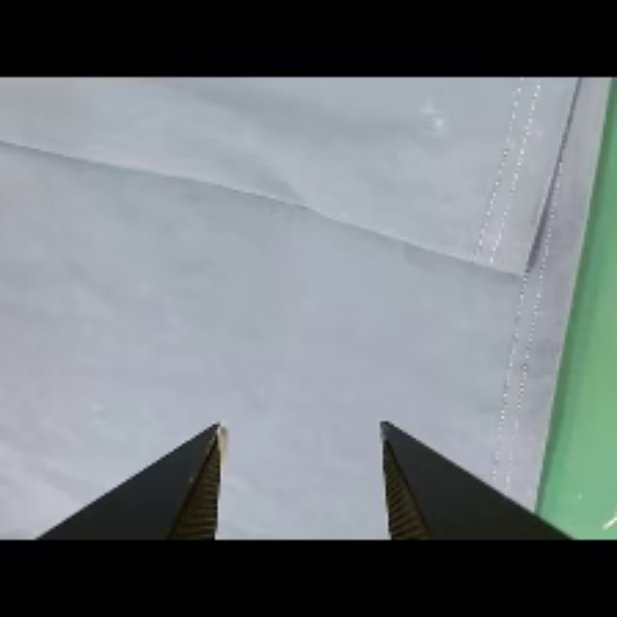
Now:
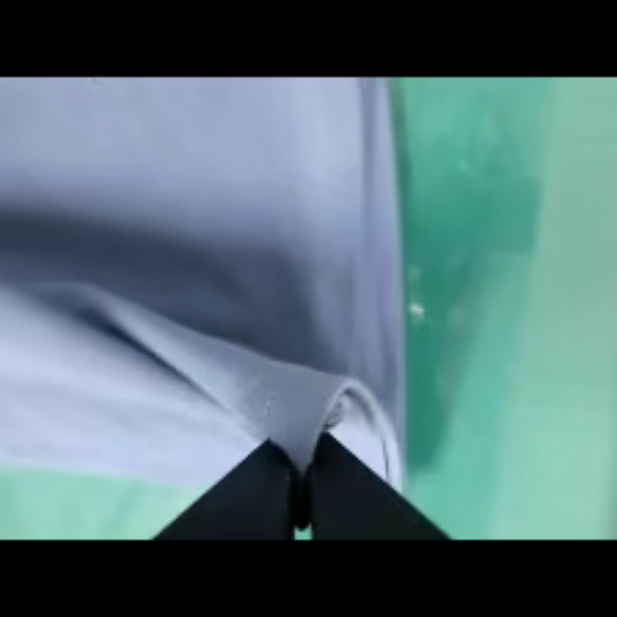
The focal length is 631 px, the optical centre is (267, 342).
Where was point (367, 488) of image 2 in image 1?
on the gripper
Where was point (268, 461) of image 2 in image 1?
on the gripper
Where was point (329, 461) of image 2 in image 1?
on the gripper
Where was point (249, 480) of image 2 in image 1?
on the gripper
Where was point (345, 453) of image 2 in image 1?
on the gripper
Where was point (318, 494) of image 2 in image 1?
on the gripper
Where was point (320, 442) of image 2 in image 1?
on the gripper
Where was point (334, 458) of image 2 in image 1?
on the gripper
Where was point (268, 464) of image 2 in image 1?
on the gripper
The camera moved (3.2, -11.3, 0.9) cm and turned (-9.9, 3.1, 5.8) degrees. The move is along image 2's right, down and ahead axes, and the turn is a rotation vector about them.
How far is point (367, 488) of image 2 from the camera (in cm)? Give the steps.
Same point in image 1: it moves with the camera, so can't triangulate
Depth ~ 12.4 cm
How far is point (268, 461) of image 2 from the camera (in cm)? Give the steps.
Same point in image 1: it moves with the camera, so can't triangulate
Depth ~ 13.9 cm
